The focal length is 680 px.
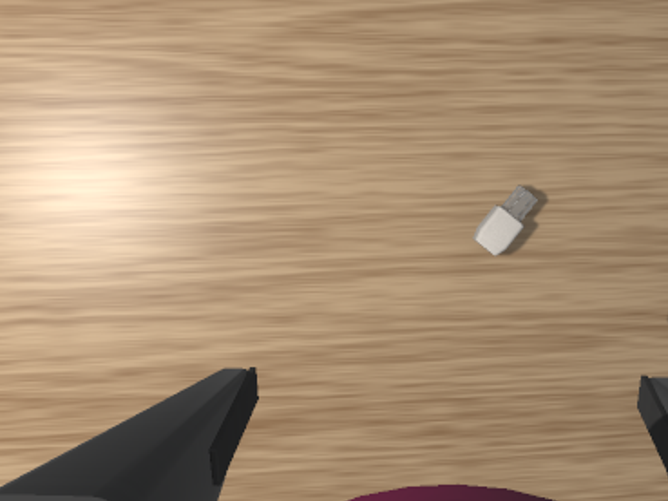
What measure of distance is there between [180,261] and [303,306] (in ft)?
0.22

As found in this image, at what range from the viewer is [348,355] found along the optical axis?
1.178ft

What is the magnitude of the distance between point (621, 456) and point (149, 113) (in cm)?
30.6

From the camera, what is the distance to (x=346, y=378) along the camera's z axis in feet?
1.18

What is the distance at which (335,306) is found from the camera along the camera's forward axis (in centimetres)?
35.7

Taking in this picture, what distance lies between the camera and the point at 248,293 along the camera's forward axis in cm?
35.9

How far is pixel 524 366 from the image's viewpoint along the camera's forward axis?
0.35 meters

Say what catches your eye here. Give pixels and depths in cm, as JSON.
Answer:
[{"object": "plug", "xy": [504, 221], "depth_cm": 33.3}]

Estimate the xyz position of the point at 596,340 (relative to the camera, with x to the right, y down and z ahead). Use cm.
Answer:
(14.0, 4.9, 35.1)

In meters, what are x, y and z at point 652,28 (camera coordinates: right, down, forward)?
(0.167, -0.117, 0.333)

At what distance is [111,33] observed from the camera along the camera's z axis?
13.76 inches

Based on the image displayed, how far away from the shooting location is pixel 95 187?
35.8 centimetres

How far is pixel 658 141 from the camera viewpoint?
339mm
